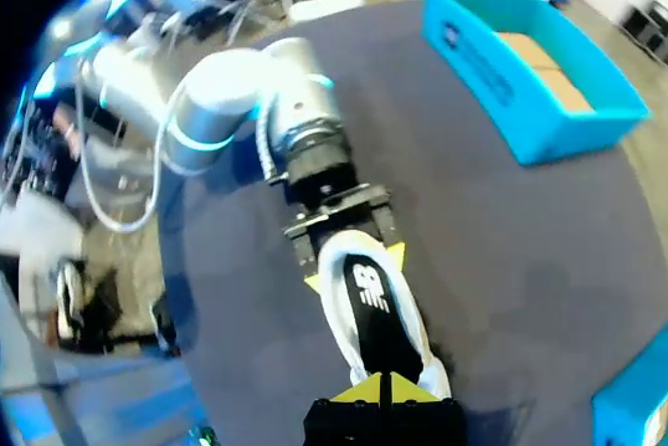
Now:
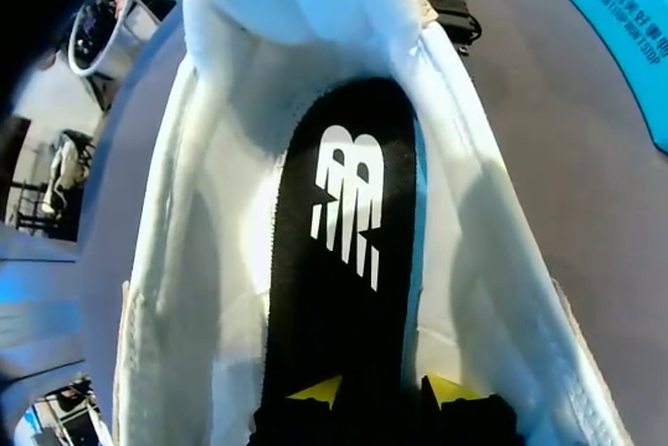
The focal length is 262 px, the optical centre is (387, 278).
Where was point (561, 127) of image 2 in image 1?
[447, 204]
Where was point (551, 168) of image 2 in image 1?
[445, 231]
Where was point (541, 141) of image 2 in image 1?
[437, 219]
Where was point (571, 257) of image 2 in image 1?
[466, 268]
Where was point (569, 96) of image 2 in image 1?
[450, 178]
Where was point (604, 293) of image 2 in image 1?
[492, 276]
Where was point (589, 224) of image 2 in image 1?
[472, 248]
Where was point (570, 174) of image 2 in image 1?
[456, 229]
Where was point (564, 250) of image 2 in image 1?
[461, 267]
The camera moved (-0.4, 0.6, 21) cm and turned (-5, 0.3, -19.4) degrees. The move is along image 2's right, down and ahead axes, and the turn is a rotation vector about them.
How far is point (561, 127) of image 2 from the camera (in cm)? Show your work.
Match in image 1: (447, 204)
Lens distortion: too large to triangulate
Estimated depth ≈ 12.8 cm
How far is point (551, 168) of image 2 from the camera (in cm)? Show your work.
Match in image 1: (445, 231)
Lens distortion: too large to triangulate
Estimated depth ≈ 12.9 cm
